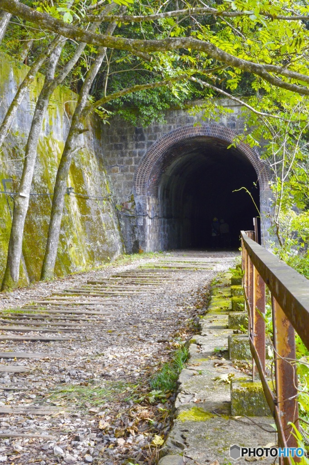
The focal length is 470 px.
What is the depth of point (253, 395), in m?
2.520
